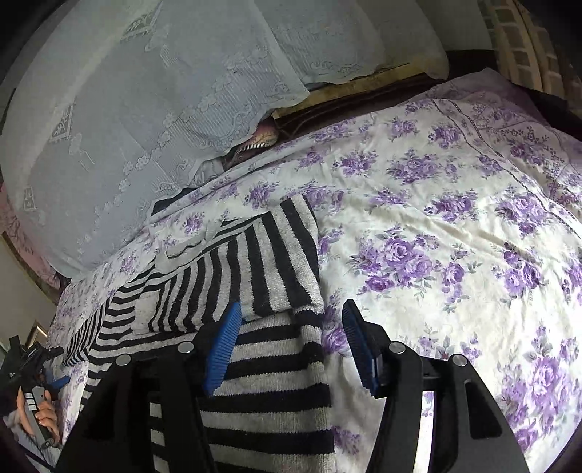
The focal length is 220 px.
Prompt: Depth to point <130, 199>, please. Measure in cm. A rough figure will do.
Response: 58

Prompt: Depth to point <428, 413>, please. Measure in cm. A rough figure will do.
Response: 8

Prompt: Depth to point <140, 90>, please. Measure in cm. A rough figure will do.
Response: 39

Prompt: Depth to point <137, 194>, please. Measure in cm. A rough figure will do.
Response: 57

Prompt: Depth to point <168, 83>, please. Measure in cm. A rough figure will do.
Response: 39

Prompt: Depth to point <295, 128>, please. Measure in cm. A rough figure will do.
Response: 49

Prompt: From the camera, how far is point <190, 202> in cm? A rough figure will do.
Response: 45

